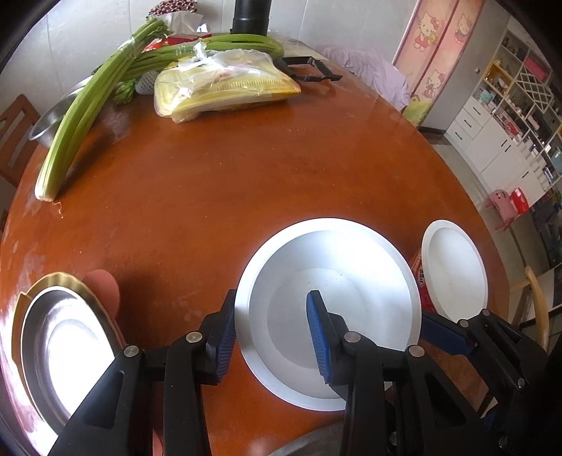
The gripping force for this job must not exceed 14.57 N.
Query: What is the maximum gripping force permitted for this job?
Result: 14.57 N
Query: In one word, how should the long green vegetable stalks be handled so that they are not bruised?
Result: Gently
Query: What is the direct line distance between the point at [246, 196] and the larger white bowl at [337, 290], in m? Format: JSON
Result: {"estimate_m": 0.124}
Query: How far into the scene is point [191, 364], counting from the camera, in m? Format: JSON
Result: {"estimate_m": 0.063}
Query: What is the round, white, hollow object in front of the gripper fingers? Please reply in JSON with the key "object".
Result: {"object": "bowl"}
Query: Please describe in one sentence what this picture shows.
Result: Black robotic grippers are positioned over a reddish-brown wooden table that holds a white bowl, metal bowls, green vegetable stalks and a yellowish plastic bag, with a room visible in the background.
